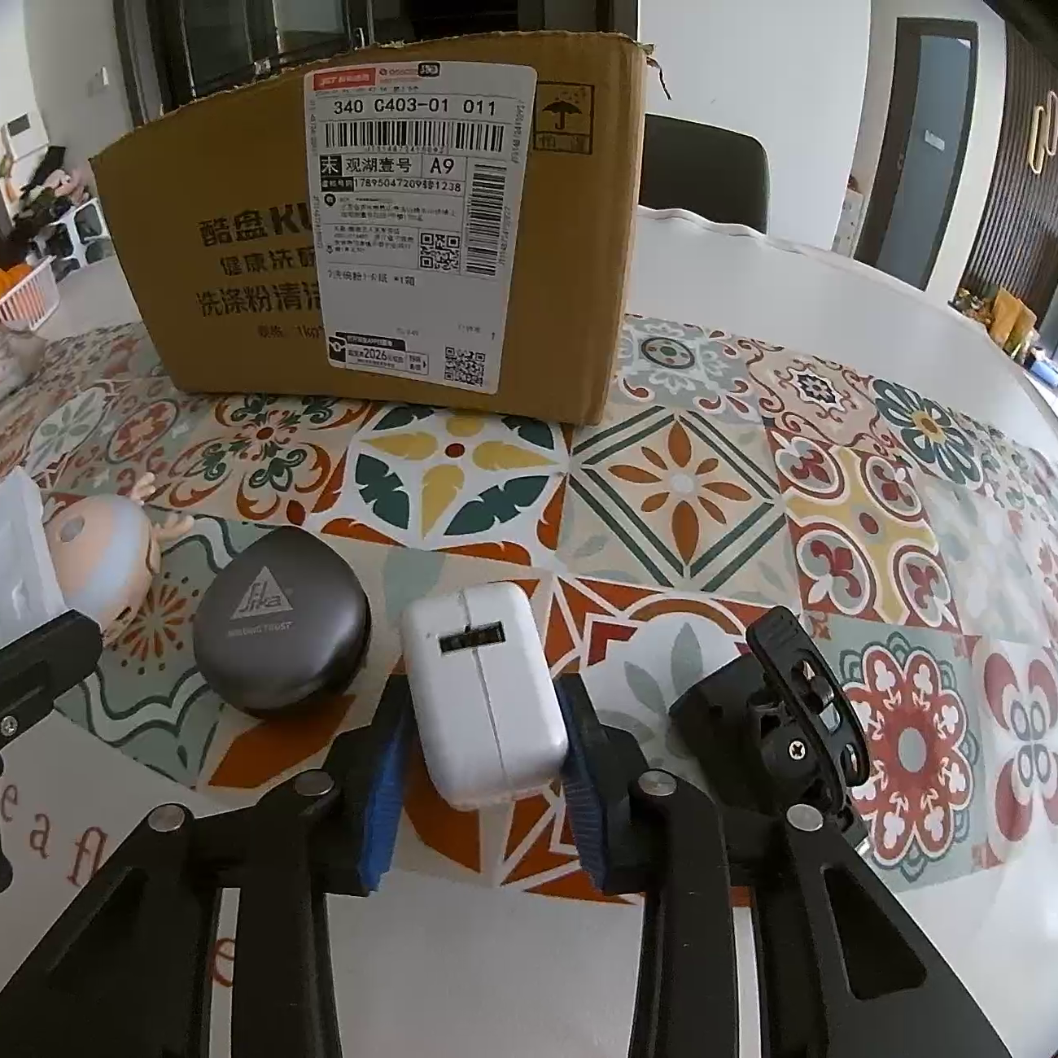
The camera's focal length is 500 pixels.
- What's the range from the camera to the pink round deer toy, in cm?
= 13.8
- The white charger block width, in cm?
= 2.9
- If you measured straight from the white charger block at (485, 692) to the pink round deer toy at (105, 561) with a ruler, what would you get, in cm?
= 14.0
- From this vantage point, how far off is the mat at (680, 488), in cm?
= 18.2
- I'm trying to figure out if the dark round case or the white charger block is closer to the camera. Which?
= white charger block
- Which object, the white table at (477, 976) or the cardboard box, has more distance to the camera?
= cardboard box
